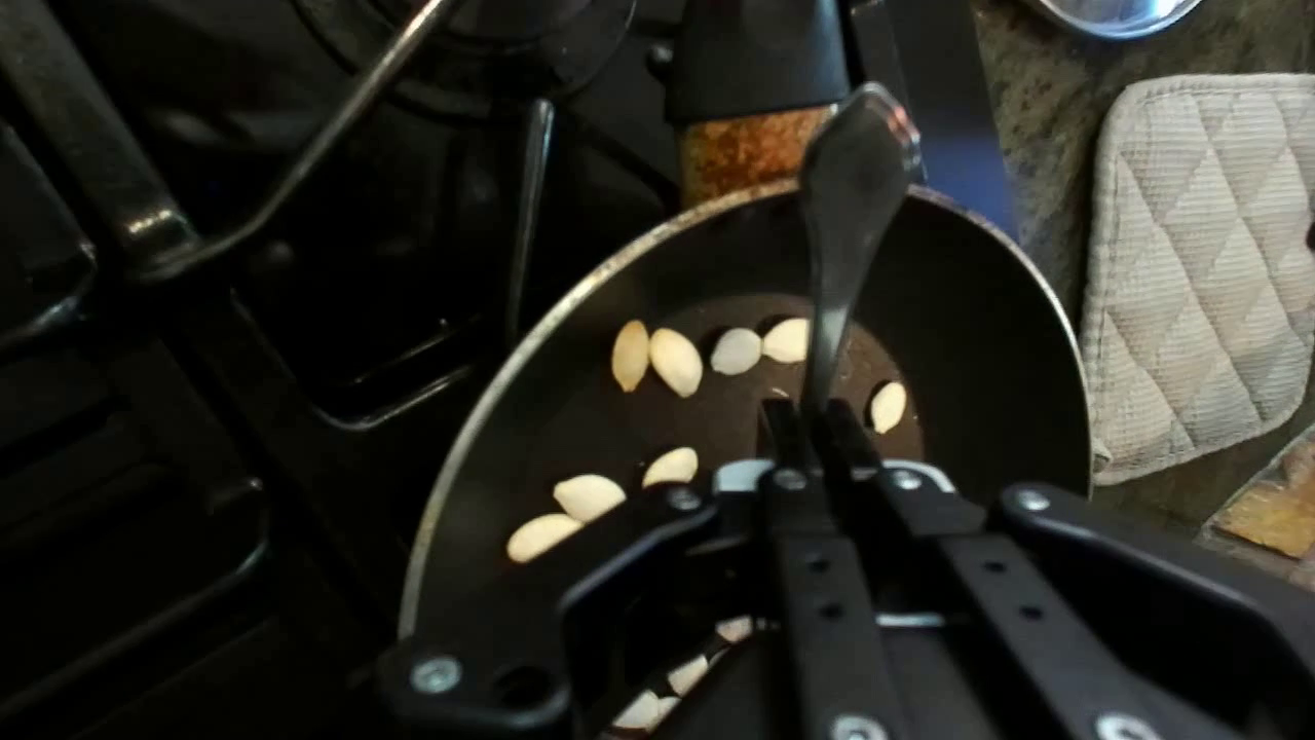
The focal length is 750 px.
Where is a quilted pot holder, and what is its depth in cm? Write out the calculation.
Pixel: (1202, 278)
Opposite edges: (1196, 75), (1196, 457)
Span in the image = 457 - 75 = 382 px
Real span ≈ 20.3 cm
Depth = focal length · real span / span in the image = 750 · 20.3 / 382 = 39.9 cm
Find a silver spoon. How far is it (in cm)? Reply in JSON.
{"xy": [855, 194], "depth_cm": 13.8}
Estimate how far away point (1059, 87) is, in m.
0.329
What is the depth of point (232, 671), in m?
0.202
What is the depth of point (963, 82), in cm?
29.6
